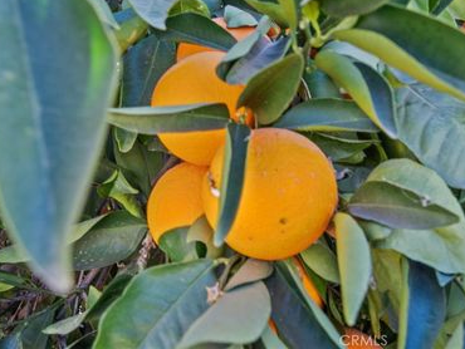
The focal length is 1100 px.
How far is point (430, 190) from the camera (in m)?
0.646
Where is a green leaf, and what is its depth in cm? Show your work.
Position in the image: (170, 118)
Opposite edges: (108, 119), (229, 116)
Apparent size = √((229 − 108)² + (119 − 116)²) = 121 px
Actual size ≈ 6.8 cm
Distance from the camera = focal length × actual size ÷ apparent size = 1100 × 6.8 ÷ 121 = 61.8 cm
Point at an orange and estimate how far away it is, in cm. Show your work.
Position in the image: (277, 195)
Opposite edges: (246, 255), (307, 138)
Apparent size = √((307 − 246)² + (255 − 138)²) = 132 px
Actual size ≈ 7.6 cm
Distance from the camera = focal length × actual size ÷ apparent size = 1100 × 7.6 ÷ 132 = 63.3 cm
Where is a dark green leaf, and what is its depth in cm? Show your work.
Position in the image: (231, 178)
Opposite edges: (220, 245), (240, 124)
Apparent size = √((240 − 220)² + (245 − 124)²) = 123 px
Actual size ≈ 6.6 cm
Distance from the camera = focal length × actual size ÷ apparent size = 1100 × 6.6 ÷ 123 = 59.0 cm
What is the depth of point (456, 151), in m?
0.673
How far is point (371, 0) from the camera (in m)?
0.580
